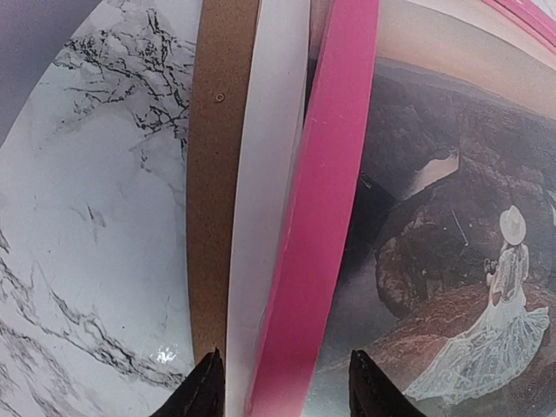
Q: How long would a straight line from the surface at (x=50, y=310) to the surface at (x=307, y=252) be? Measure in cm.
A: My estimate is 13.5 cm.
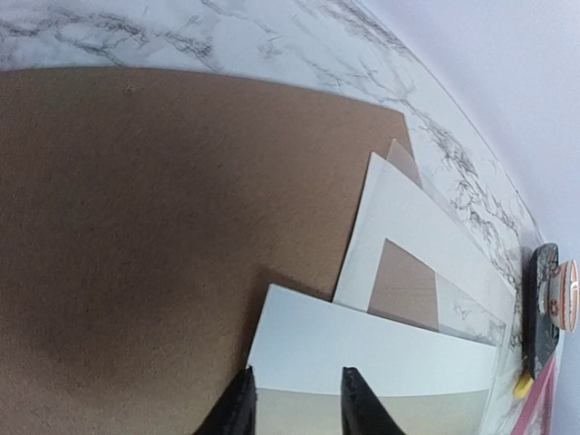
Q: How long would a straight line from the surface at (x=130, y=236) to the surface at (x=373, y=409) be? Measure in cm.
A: My estimate is 10.5 cm.
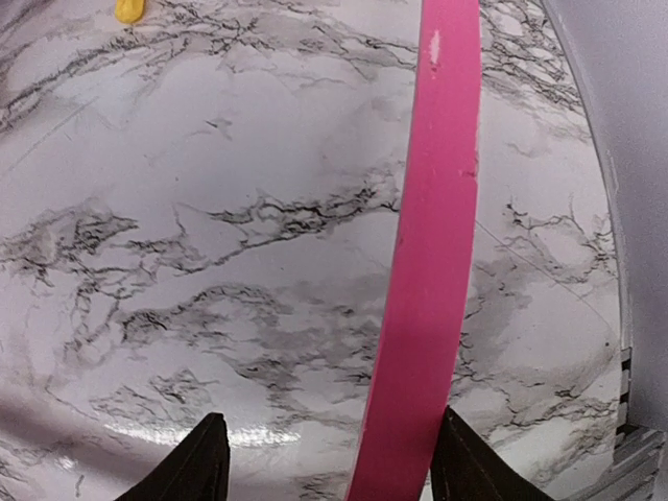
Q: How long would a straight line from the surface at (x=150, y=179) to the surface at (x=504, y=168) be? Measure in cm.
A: My estimate is 19.7 cm.
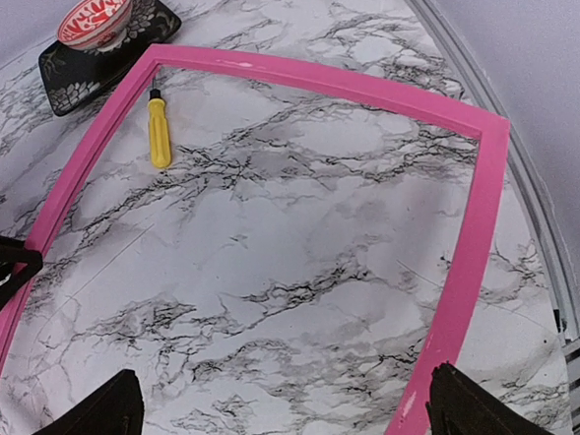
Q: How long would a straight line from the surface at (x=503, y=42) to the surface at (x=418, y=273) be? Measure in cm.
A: My estimate is 27.6 cm.
